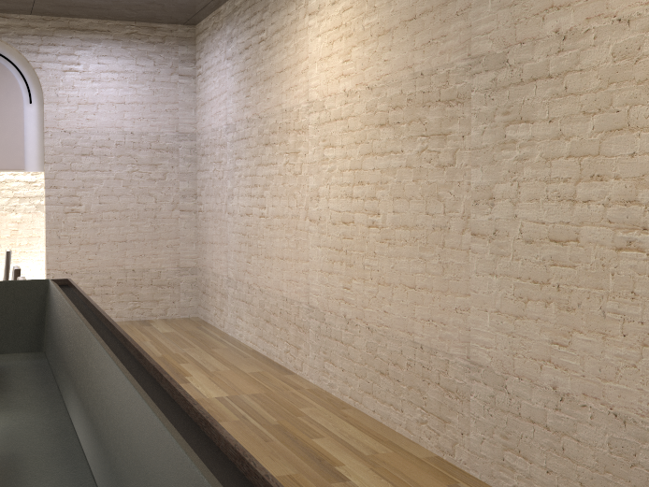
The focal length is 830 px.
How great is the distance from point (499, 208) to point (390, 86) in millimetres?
1542

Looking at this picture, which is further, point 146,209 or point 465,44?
point 146,209

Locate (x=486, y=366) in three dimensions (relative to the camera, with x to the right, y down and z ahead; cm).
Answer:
(92, 70, 480)

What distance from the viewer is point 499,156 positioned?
15.2 feet

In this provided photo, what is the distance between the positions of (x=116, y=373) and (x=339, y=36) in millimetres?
4086

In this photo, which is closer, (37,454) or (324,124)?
(37,454)

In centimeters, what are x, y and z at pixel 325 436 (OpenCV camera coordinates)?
(1, 132, 572)

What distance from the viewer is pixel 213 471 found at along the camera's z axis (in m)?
2.21

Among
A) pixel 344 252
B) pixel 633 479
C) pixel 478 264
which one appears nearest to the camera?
pixel 633 479

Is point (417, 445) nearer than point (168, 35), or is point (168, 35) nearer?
point (417, 445)

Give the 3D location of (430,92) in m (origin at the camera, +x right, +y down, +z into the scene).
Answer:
(0.67, -0.96, 5.28)

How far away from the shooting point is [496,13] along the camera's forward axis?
461 centimetres

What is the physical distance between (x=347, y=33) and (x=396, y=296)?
212 cm

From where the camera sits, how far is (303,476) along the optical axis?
16.1ft

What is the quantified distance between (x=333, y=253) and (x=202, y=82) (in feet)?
15.1

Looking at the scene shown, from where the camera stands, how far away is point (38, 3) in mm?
9318

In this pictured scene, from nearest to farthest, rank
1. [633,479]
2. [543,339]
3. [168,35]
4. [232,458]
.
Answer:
[232,458], [633,479], [543,339], [168,35]

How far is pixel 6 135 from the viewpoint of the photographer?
10.00 m

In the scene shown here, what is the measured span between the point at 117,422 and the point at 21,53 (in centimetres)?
802

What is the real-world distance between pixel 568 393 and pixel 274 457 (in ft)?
6.41

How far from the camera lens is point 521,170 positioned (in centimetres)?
445

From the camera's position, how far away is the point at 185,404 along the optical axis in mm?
2790

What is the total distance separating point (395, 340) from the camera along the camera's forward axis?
229 inches
